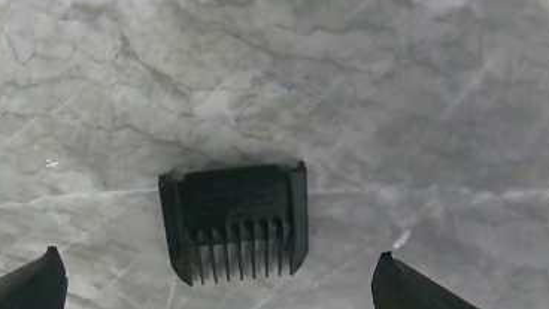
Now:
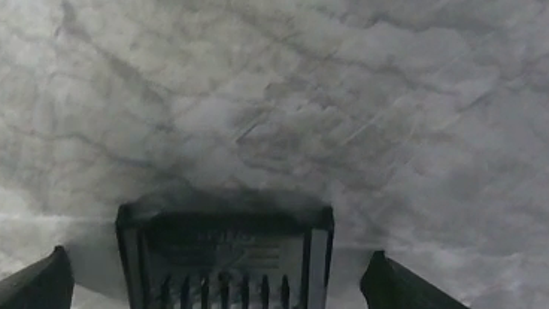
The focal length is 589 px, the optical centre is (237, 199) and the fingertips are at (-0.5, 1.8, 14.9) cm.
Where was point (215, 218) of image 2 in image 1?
[225, 172]
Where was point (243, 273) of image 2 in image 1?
[248, 218]
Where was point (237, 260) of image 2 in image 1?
[243, 202]
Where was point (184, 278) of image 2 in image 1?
[207, 230]
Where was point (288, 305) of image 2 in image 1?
[281, 243]
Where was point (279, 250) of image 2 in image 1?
[270, 190]
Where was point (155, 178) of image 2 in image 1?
[182, 153]
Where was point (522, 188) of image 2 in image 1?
[427, 134]
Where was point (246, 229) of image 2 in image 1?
[247, 177]
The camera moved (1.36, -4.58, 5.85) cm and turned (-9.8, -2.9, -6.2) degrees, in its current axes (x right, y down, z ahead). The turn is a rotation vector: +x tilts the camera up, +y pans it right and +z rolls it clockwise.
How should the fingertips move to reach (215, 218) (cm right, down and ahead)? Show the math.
Match in image 1: (225, 172)
Lens distortion: small
With the camera's turn undone = (225, 172) rotated by (9.8, 2.9, 6.2) degrees = (264, 70)
Parallax in y = 70 − 218 = -148 px
Pixels from centre = 70 − 199 = -129 px
Depth = (focal length × move down − pixels from centre × move ahead) ÷ parallax = (589 × (-4.58) − (-129) × 5.85) ÷ (-148) = (-2697.62 − (-754.65)) ÷ (-148) = -1942.97 ÷ (-148) = 13.1 cm
Right of the camera = (x − centre x) × depth ÷ focal length = (215 − 237) × 13.1 ÷ 589 = -0.5 cm
Down from the camera = (y − centre y) × depth ÷ focal length = (218 − 199) × 13.1 ÷ 589 = 0.4 cm
Offset = (right, down, depth) − fingertips = (-0.5, 0.4, 13.1) − (-0.5, 1.8, 14.9) = (0.0, -1.4, -1.8) cm
Between the fingers? no
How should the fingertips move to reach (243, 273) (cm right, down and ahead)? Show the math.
Match in image 1: (248, 218)
Lens distortion: small
With the camera's turn undone = (248, 218) rotated by (9.8, 2.9, 6.2) degrees = (281, 120)
Parallax in y = 120 − 273 = -153 px
Pixels from centre = 120 − 199 = -79 px
Depth = (focal length × move down − pixels from centre × move ahead) ÷ parallax = (589 × (-4.58) − (-79) × 5.85) ÷ (-153) = (-2697.62 − (-462.15)) ÷ (-153) = -2235.47 ÷ (-153) = 14.6 cm
Right of the camera = (x − centre x) × depth ÷ focal length = (243 − 237) × 14.6 ÷ 589 = 0.1 cm
Down from the camera = (y − centre y) × depth ÷ focal length = (273 − 199) × 14.6 ÷ 589 = 1.8 cm
Offset = (right, down, depth) − fingertips = (0.1, 1.8, 14.6) − (-0.5, 1.8, 14.9) = (0.6, 0.0, -0.3) cm
Between the fingers? yes
